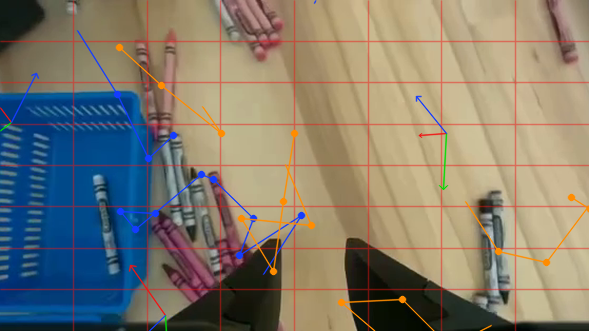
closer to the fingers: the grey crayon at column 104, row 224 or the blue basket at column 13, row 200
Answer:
The grey crayon.
